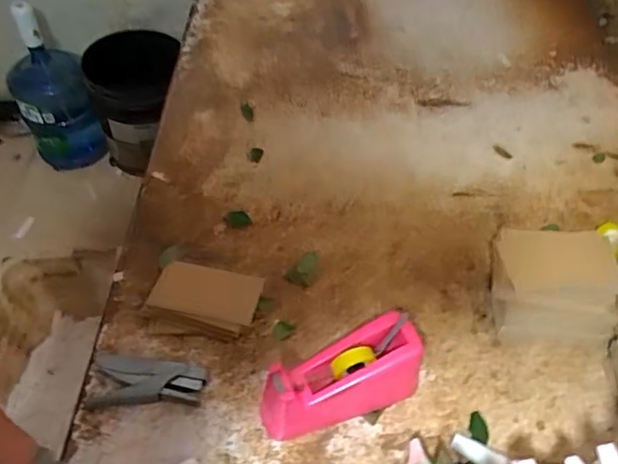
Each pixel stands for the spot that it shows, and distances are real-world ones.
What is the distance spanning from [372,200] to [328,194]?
0.245 feet

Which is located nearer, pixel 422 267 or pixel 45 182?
pixel 422 267

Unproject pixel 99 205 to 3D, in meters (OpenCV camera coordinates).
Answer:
(-0.742, -0.095, 2.045)

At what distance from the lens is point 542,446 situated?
0.71m

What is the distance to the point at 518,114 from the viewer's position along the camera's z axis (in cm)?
105.4

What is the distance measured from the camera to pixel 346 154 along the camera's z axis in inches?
40.22

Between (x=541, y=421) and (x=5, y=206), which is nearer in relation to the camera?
(x=541, y=421)

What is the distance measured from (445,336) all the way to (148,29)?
4.855ft

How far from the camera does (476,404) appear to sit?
0.74 m

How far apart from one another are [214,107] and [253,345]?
0.49 m

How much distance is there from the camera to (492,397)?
2.441ft

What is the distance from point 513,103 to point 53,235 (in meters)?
1.64

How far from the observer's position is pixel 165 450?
0.70m

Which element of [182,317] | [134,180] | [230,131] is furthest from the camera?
[134,180]

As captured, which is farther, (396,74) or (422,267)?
(396,74)

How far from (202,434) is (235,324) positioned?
0.14m

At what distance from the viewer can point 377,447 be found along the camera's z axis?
2.321ft

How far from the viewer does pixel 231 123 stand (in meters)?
1.07

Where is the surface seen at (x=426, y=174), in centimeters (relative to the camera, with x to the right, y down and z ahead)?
(20.2, -9.9, 99.3)

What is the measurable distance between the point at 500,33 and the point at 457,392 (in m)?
0.86

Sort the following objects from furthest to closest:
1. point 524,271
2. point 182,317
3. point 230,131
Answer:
point 230,131 > point 182,317 > point 524,271

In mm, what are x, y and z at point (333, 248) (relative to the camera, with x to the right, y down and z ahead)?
(36, 24, 847)

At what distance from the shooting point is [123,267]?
84.5 centimetres
